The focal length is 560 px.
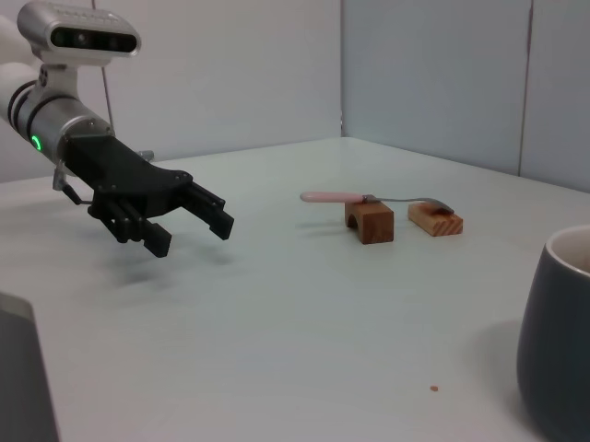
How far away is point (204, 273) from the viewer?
45.4cm

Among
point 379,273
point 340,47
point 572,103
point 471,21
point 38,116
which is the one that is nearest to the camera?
point 379,273

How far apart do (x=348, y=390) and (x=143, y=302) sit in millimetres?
181

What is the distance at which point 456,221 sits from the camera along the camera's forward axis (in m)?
0.516

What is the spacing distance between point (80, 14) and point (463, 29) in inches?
19.82

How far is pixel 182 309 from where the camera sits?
1.297 ft

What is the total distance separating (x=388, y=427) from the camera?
271 mm

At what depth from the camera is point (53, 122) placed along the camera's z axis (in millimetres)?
479

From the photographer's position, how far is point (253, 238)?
0.529 metres

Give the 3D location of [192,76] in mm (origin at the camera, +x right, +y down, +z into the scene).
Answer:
(-173, -230, 888)

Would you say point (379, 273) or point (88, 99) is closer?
point (379, 273)

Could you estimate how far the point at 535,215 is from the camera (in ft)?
1.865

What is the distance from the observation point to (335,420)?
27.8 centimetres

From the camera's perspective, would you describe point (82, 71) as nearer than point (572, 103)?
No

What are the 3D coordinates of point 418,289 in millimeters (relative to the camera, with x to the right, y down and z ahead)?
(87, 50, 413)

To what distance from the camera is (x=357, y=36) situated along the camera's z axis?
0.943 metres

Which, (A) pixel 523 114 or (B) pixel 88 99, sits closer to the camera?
(A) pixel 523 114

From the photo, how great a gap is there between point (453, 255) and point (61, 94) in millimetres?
367

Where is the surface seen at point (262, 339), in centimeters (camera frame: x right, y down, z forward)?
(-2.5, 7.4, 35.3)

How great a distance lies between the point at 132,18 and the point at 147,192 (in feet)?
1.633

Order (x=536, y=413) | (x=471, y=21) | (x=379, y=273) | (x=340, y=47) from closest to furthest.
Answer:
(x=536, y=413), (x=379, y=273), (x=471, y=21), (x=340, y=47)

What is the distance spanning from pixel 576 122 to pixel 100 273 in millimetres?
529

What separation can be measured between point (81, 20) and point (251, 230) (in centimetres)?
23.4
